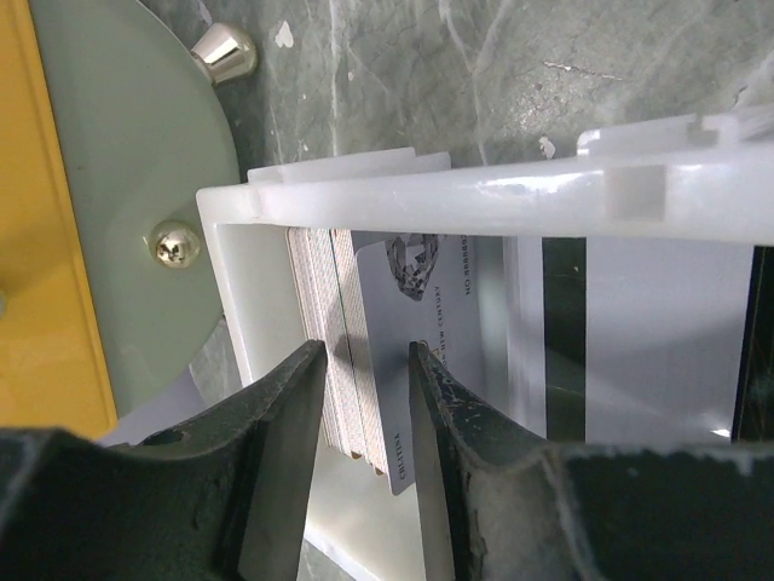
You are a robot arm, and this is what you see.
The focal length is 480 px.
Q: Could the fingertips reach the tight-packed credit cards @ (405,272) only by traveling more than 5 cm in a straight line?
[A] No
[B] Yes
A: A
Q: Is the white box @ (484,195) closer to the camera or farther from it than the tight-packed credit cards @ (405,272)?
[A] farther
[B] closer
A: B
Q: Should the robot shift its gripper right or left to make more space between the gripper and the white box @ (484,195)?
[A] left
[B] right
A: A
